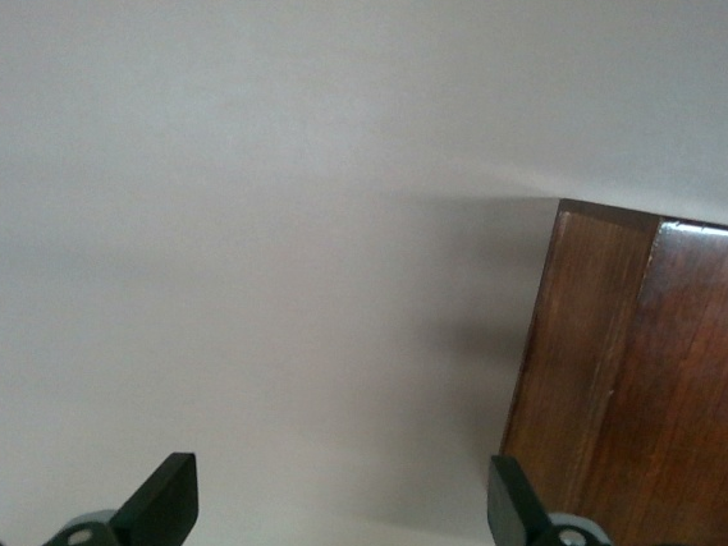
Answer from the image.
Is the box located at (x=651, y=390) to the gripper's left or to its right?
=> right
